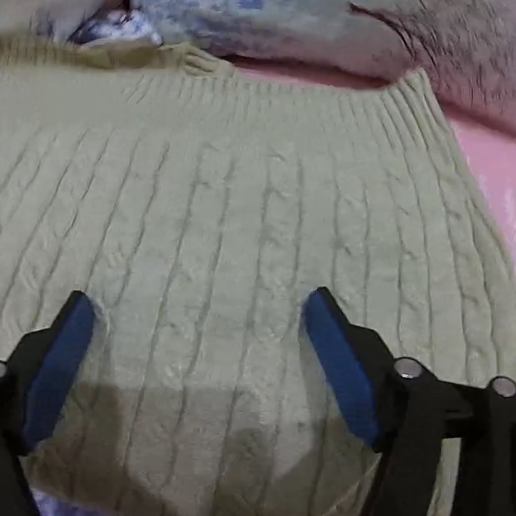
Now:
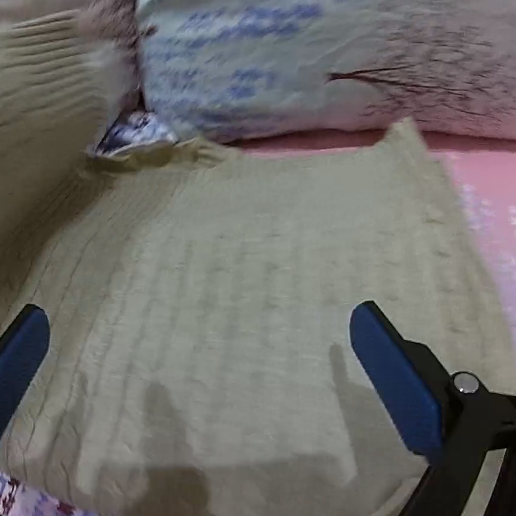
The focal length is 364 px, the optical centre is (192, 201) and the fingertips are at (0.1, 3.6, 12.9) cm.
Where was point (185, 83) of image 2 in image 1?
out of view
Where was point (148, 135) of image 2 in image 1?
[129, 31]
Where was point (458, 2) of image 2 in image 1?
out of view
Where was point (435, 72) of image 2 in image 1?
[459, 37]
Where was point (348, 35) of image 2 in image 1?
out of view
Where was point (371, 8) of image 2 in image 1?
out of view
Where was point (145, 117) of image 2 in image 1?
[127, 14]
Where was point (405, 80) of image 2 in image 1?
[426, 35]
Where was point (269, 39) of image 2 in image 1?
out of view
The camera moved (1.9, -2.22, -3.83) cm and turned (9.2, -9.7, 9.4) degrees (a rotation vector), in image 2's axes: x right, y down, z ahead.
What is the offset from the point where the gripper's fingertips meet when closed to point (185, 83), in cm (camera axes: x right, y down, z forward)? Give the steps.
Same point in image 1: out of view, so can't triangulate
Depth ~ 28.2 cm
Right of the camera ~ -0.5 cm
Down from the camera ~ -9.5 cm
From the fingertips = (right, down, depth) - fingertips = (-0.5, -9.5, 28.2) - (0.1, 3.6, 12.9) = (-0.6, -13.1, 15.3) cm
Between the fingers? no
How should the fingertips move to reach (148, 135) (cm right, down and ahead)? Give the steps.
Same point in image 1: (129, 31)
Lens distortion: too large to triangulate
Depth ~ 30.3 cm
Right of the camera = (x - centre x) * depth / focal length = (148 - 192) * 30.3 / 364 = -3.7 cm
Down from the camera = (y - centre y) * depth / focal length = (135 - 201) * 30.3 / 364 = -5.5 cm
From the fingertips = (right, down, depth) - fingertips = (-3.7, -5.5, 30.3) - (0.1, 3.6, 12.9) = (-3.8, -9.1, 17.4) cm
Between the fingers? no
